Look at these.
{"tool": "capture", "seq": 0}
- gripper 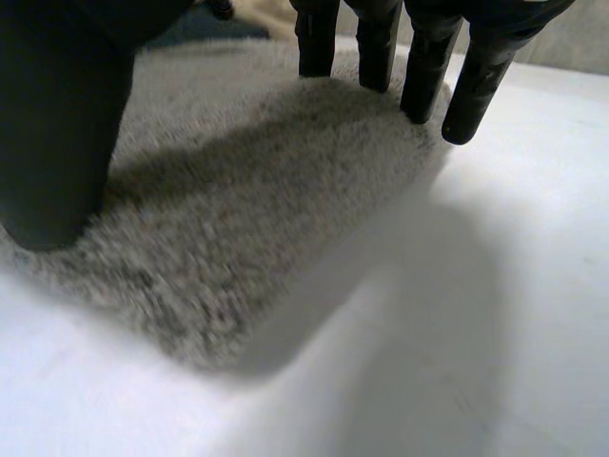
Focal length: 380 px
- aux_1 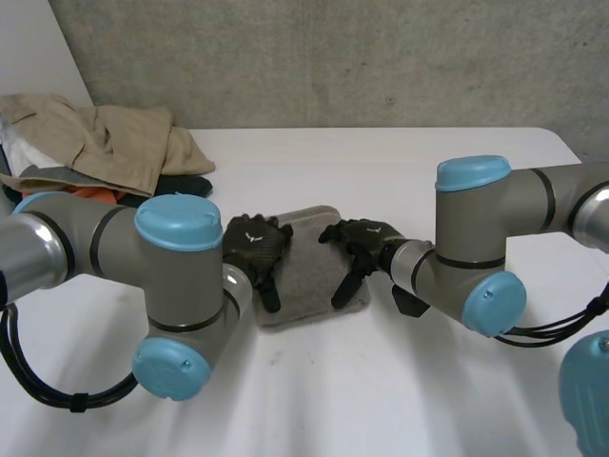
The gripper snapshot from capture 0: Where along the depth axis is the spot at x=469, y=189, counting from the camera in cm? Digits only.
19.6

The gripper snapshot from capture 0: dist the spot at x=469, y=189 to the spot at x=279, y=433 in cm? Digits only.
15.7

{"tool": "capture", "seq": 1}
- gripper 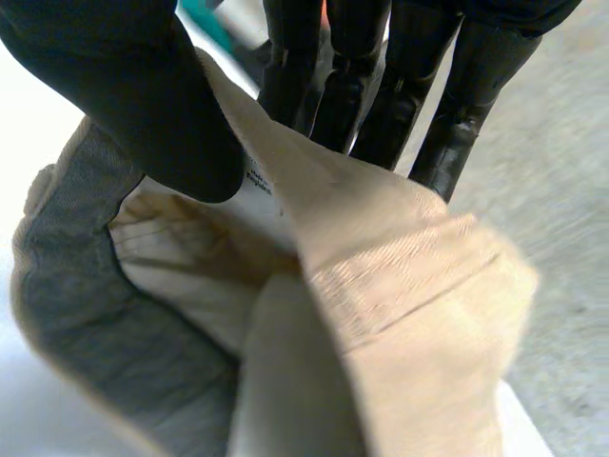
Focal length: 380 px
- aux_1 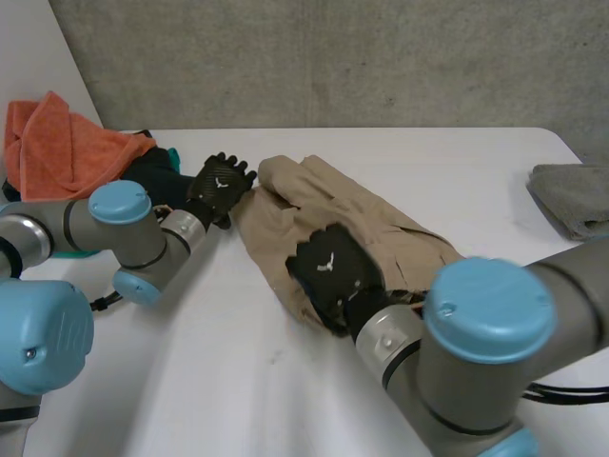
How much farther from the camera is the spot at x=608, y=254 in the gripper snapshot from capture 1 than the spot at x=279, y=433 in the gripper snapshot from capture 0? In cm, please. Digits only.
45.7

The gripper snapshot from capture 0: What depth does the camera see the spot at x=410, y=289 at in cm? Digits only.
13.5

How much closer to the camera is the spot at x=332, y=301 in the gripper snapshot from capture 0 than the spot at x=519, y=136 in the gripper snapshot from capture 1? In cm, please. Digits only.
52.4

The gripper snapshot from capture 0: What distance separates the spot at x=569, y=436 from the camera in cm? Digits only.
9.3

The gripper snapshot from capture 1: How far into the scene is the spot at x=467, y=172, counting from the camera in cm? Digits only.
69.9

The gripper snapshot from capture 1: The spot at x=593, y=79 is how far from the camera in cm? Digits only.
60.2

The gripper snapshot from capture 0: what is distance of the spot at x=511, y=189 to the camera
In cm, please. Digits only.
19.9

